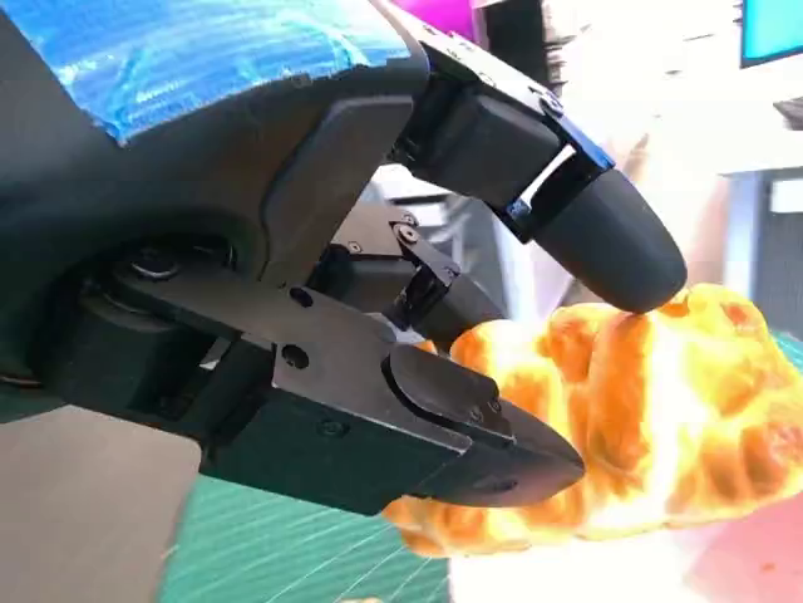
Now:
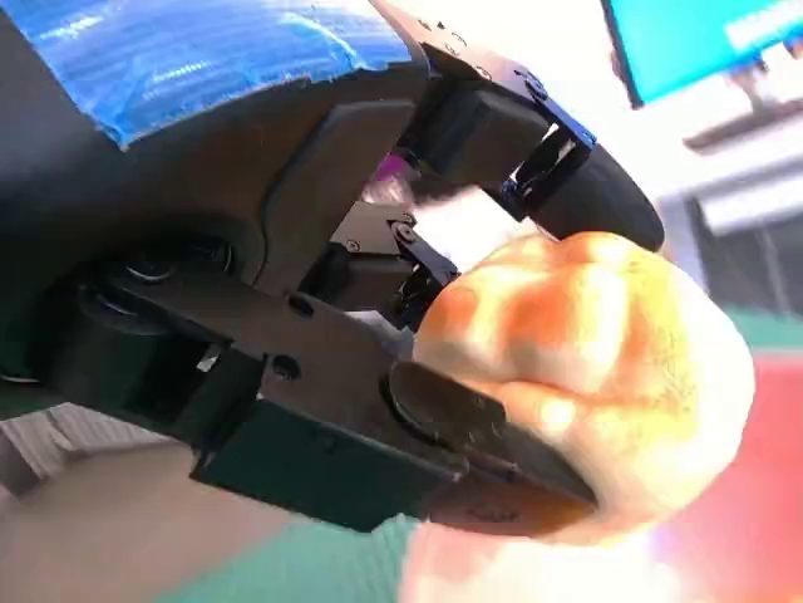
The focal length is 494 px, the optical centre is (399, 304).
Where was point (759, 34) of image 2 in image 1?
out of view
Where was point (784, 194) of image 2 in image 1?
out of view
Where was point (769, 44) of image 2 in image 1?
out of view
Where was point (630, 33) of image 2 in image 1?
out of view
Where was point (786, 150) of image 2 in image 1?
out of view
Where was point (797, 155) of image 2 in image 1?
out of view
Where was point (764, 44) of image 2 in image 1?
out of view
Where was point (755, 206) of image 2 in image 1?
out of view
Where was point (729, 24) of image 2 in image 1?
out of view
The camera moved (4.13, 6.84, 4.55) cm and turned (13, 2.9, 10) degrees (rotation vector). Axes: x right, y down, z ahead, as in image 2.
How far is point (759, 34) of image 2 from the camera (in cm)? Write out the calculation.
Same point in image 1: out of view, so can't triangulate
Depth by eye ≈ 86.8 cm
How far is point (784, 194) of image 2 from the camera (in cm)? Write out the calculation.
Same point in image 1: out of view, so can't triangulate
Depth by eye ≈ 80.4 cm
